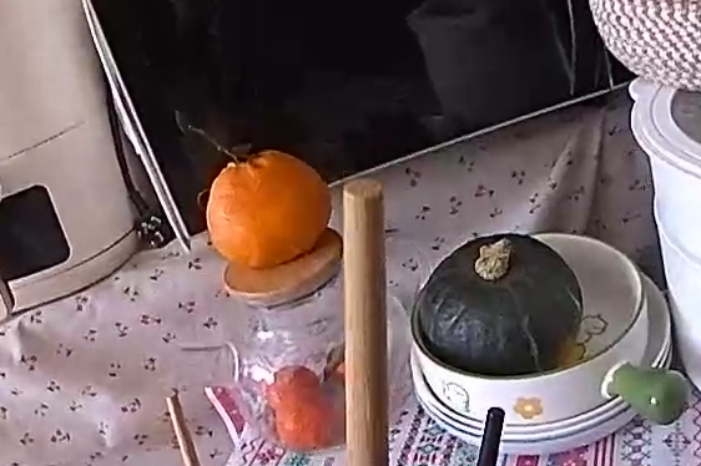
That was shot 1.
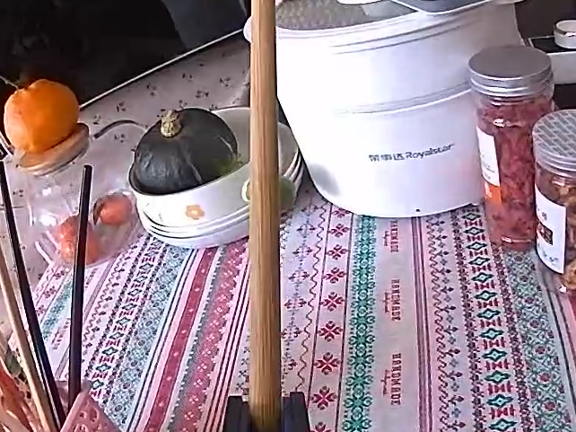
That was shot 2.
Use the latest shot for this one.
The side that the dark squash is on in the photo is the left.
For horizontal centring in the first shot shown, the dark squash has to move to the left.
